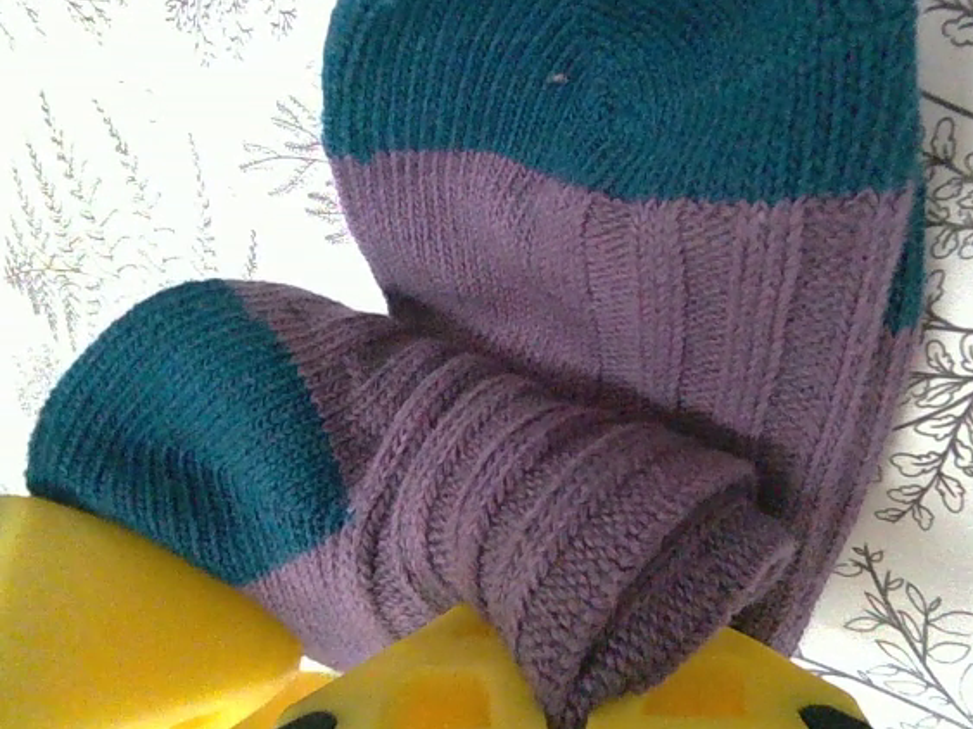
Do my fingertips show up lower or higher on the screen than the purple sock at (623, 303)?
Lower.

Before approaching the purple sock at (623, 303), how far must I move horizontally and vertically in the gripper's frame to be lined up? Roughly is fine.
1 cm right and 4 cm up.

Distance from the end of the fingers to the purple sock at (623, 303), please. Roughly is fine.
5 cm.

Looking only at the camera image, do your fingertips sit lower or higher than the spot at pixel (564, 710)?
Higher.

